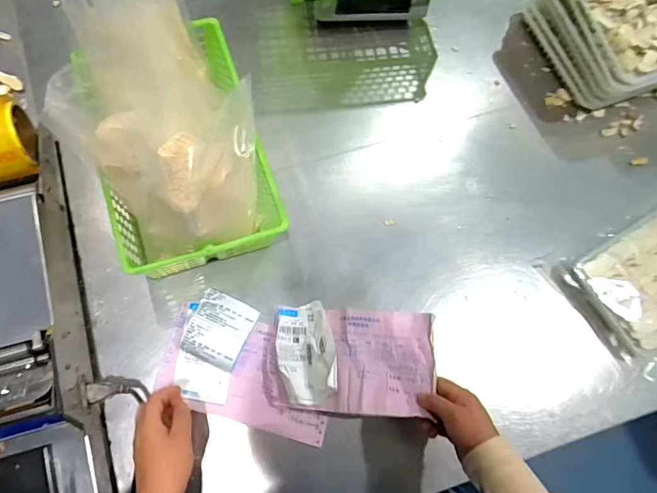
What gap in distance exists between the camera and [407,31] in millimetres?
787

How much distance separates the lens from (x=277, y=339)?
585 millimetres

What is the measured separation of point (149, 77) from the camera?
47.7cm

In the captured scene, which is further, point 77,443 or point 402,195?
point 402,195

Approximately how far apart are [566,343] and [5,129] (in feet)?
2.682

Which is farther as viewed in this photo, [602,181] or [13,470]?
[602,181]

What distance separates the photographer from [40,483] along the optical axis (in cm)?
42.7

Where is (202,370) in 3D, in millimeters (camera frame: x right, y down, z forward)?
(-173, 169, 555)

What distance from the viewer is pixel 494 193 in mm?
724

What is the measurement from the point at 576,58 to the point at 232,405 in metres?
0.758

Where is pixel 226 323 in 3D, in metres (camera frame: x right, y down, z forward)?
(-0.143, 0.106, 0.568)

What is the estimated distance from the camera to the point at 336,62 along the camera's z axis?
74.9 cm

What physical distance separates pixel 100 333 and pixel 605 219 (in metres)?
0.770

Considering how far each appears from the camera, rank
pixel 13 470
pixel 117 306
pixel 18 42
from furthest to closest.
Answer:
pixel 18 42, pixel 117 306, pixel 13 470

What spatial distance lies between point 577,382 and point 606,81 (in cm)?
45.0

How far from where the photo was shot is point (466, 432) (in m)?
0.493

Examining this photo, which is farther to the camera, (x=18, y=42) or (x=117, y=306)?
(x=18, y=42)

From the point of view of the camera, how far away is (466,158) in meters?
0.733

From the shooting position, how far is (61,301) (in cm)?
49.2

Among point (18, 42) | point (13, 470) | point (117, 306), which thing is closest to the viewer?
point (13, 470)

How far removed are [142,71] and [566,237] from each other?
2.127 feet

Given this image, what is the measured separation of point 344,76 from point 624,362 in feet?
1.961

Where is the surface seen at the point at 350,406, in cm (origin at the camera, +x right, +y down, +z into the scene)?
(2.3, 20.3, 54.2)
